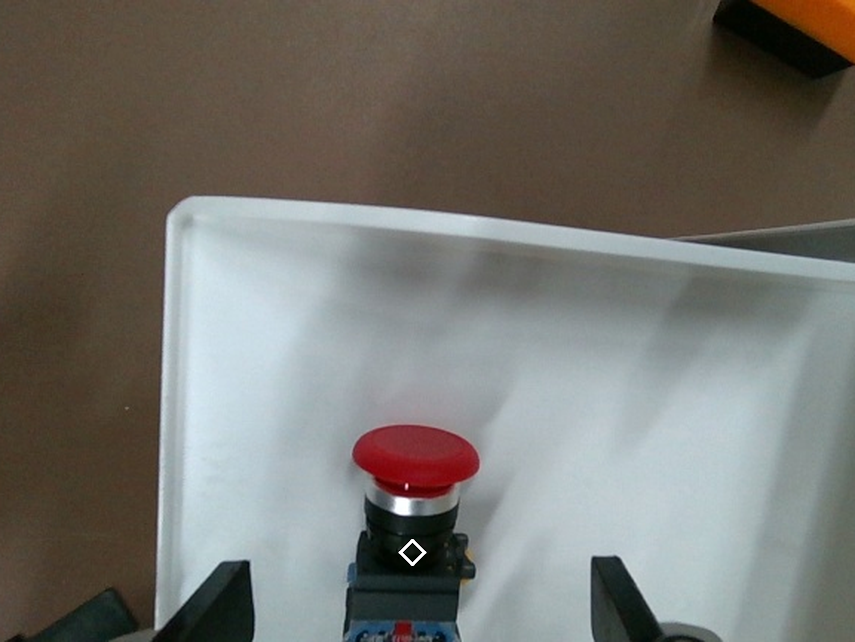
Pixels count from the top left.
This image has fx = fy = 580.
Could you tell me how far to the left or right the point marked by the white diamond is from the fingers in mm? left by 4 mm
